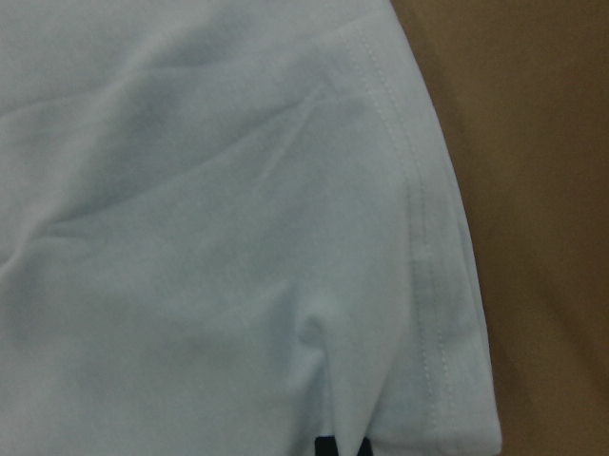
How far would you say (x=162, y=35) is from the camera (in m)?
0.178

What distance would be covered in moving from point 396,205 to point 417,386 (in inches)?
2.49

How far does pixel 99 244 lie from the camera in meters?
0.178

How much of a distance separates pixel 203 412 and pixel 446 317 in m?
0.095

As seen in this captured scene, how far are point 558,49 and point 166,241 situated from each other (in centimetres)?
16.5

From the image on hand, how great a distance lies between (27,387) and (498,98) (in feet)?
0.701

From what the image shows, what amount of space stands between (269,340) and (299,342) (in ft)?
0.037

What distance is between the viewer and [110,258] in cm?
17.6

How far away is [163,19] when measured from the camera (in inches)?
7.02

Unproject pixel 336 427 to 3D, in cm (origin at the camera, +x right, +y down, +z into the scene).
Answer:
(1.0, 6.8, 14.8)

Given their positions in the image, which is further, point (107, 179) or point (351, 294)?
point (107, 179)

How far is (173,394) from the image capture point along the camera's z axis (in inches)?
6.50

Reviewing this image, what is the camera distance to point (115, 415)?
167 millimetres

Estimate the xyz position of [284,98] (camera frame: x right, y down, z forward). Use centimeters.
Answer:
(-0.9, -5.1, 17.3)

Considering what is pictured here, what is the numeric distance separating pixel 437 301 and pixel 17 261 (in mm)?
165

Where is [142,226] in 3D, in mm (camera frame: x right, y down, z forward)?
(-66, 0, 178)

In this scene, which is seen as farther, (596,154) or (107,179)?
(107,179)

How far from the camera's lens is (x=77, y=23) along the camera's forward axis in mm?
185

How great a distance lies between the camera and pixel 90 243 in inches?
7.01

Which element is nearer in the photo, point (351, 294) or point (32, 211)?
point (351, 294)

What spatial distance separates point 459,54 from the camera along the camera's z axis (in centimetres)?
16.3
